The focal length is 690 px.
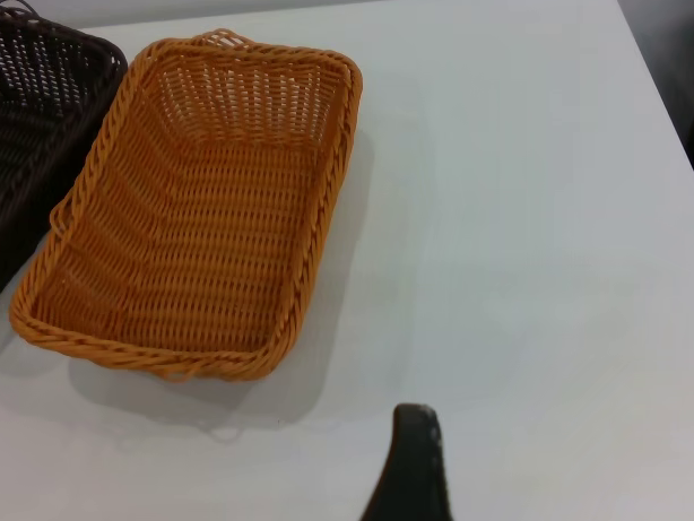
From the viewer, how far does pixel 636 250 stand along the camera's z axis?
0.547 m

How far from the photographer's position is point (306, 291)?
1.502 feet

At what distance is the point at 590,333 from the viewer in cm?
51.2

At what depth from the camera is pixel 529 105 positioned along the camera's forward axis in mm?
637

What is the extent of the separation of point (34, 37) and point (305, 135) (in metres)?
0.274

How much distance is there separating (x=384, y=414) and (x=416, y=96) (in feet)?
1.028

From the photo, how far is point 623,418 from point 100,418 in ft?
1.213

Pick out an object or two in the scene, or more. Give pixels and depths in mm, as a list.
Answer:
- black basket (28, 135): 668 mm
- brown basket (198, 215): 594 mm

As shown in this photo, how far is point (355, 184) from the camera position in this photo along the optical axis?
1.972 feet

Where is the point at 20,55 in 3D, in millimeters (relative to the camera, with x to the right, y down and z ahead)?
(-315, -198, 669)

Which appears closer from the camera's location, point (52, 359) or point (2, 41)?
point (52, 359)

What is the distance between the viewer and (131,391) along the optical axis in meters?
0.511

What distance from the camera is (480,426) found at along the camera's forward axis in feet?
1.575

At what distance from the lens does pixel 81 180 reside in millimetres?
527

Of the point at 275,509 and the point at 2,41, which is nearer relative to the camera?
the point at 275,509

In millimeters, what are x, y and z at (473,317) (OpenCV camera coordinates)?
(96, 43, 525)

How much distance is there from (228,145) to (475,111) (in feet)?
0.753
